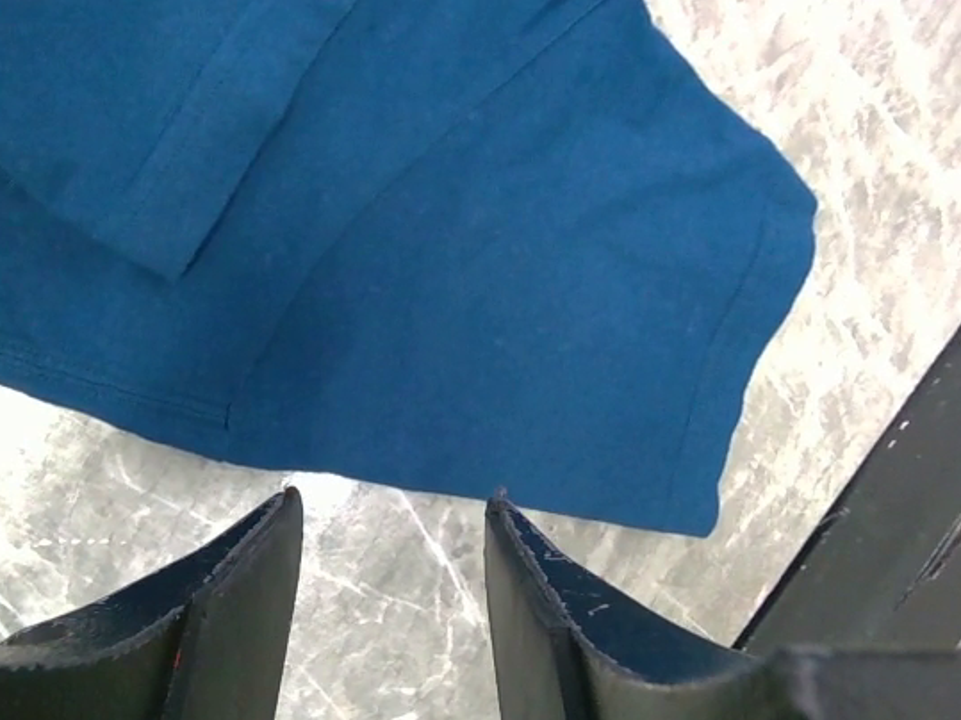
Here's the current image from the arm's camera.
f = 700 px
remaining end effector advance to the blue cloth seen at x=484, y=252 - 12 cm.
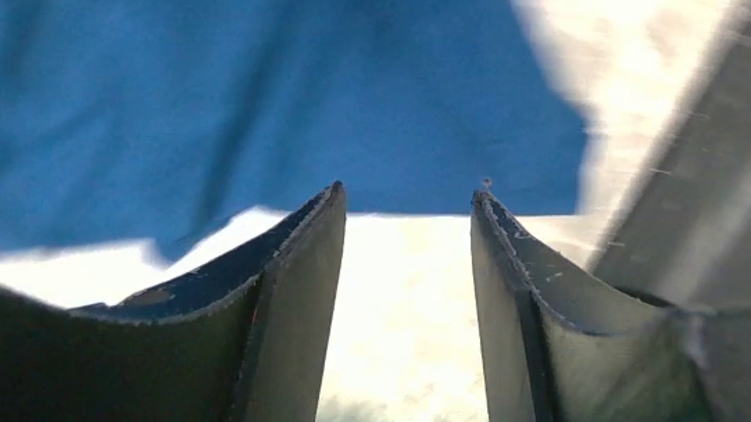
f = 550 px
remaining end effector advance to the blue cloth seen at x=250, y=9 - 10 cm.
